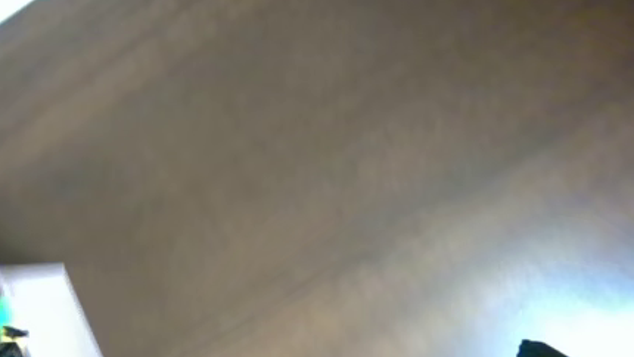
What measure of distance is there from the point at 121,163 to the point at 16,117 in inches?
5.10

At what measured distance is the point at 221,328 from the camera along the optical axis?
44.2cm

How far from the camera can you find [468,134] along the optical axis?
1.556 feet

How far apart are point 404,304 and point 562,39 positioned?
0.29 m

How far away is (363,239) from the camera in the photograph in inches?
18.01

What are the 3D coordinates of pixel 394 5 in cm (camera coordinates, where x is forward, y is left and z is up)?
(49.4, -7.5, 17.2)

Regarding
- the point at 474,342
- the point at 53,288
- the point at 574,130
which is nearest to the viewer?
the point at 53,288

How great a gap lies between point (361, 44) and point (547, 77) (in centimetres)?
17.7

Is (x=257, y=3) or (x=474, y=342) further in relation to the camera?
(x=257, y=3)

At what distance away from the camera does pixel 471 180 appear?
46.7cm

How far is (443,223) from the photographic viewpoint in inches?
18.14

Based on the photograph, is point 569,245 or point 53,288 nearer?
point 53,288

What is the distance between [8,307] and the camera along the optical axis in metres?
0.34

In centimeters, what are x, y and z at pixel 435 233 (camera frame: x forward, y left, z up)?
(45.9, -10.9, -5.2)

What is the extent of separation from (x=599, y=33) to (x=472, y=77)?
0.12 m

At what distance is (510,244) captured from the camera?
0.46 metres

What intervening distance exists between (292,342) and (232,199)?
0.482 feet

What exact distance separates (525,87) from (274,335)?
13.13 inches

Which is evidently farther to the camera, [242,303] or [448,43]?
[448,43]

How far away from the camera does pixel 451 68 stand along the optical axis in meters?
0.48

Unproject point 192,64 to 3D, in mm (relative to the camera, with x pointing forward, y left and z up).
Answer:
(483, 128, 117)

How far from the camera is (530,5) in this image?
49.5 centimetres

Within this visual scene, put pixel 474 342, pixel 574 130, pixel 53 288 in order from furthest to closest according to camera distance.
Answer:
pixel 574 130 → pixel 474 342 → pixel 53 288
